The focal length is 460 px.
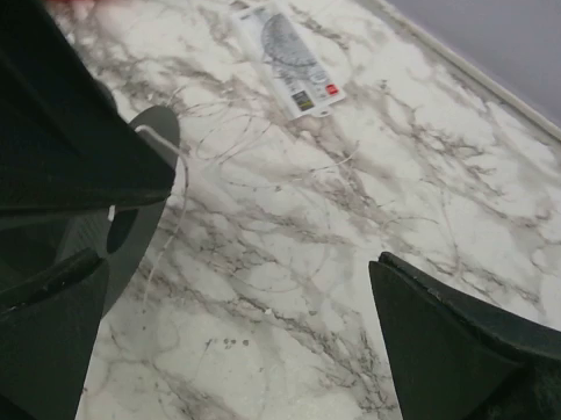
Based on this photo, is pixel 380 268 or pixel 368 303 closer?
pixel 380 268

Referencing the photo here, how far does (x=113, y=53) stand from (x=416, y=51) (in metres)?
0.389

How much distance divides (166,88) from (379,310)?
458 mm

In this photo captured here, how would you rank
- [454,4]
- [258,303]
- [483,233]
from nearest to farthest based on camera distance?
[258,303] < [483,233] < [454,4]

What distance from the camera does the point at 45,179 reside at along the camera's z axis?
0.347 feet

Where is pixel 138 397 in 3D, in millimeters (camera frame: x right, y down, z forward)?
(-130, 172, 409)

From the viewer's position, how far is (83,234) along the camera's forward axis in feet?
1.043

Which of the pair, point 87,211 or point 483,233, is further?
point 483,233

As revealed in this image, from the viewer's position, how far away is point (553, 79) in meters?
0.570

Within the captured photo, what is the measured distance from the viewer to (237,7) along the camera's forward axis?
59.2cm

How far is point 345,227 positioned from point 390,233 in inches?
1.99

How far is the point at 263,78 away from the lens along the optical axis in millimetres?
555

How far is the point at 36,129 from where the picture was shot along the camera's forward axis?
0.369ft

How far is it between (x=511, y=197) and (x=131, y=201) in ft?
1.681

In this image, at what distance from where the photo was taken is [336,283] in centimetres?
47.6

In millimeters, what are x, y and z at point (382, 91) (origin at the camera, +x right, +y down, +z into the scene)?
(127, -149, 575)

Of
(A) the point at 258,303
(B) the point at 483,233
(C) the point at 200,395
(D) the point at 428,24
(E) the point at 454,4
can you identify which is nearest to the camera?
(C) the point at 200,395

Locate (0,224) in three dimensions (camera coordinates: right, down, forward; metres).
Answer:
(-0.073, 0.004, 0.113)

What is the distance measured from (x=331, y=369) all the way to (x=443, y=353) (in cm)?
37.1

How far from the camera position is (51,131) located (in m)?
0.115

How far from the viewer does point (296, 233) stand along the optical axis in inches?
19.27

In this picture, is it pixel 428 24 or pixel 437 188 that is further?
pixel 428 24

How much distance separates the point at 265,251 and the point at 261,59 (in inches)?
9.70
